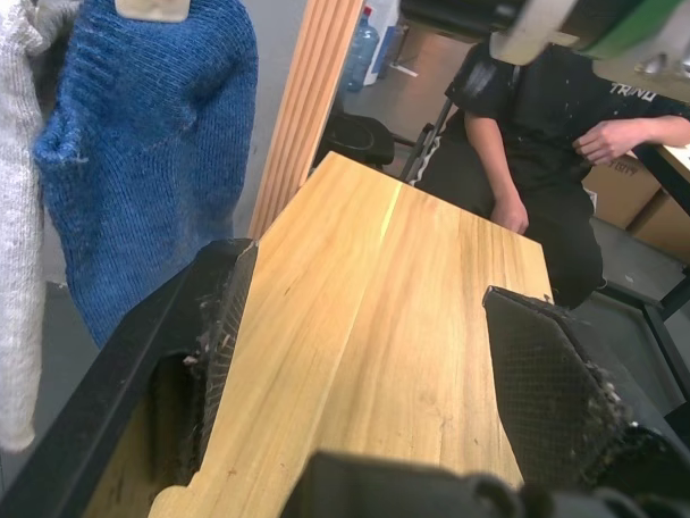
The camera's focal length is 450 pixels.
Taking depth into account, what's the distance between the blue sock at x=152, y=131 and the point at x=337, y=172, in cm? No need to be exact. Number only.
40
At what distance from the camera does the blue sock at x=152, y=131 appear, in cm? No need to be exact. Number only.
10
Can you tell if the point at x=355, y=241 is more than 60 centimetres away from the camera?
no
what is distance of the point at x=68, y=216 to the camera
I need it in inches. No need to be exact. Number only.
4
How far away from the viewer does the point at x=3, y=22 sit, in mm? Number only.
74
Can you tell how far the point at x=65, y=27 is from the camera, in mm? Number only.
86
